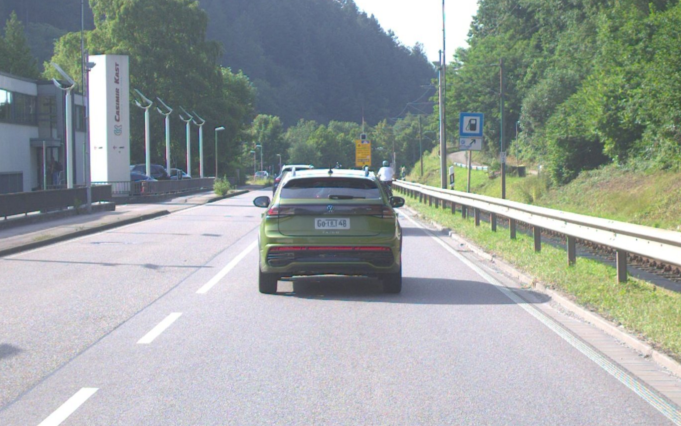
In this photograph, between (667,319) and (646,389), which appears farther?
(667,319)

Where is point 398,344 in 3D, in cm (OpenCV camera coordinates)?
(49, 111, 1461)

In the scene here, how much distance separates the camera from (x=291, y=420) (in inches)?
407

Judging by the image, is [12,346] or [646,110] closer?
[12,346]

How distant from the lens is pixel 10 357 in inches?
529

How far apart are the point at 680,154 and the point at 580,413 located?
62.6m

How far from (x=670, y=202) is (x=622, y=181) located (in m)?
18.4

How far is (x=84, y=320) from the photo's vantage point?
16630 mm

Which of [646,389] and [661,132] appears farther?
[661,132]

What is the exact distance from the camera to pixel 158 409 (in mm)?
10709

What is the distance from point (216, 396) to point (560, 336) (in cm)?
488

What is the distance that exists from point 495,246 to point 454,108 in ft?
69.6

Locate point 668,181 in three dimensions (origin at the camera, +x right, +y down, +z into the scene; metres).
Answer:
(12.87, -1.23, 66.93)

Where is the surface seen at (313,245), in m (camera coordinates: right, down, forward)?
(-0.30, 0.36, 19.31)

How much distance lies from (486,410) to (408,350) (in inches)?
132

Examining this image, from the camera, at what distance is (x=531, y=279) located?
23265mm

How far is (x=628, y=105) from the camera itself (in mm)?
79343

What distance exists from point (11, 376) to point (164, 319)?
449 centimetres

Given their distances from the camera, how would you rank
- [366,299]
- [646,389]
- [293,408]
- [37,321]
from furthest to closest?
[366,299], [37,321], [646,389], [293,408]

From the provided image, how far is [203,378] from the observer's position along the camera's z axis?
40.2ft

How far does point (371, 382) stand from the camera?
1210 centimetres

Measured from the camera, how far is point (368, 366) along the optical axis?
1299 cm

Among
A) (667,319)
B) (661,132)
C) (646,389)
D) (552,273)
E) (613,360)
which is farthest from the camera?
(661,132)
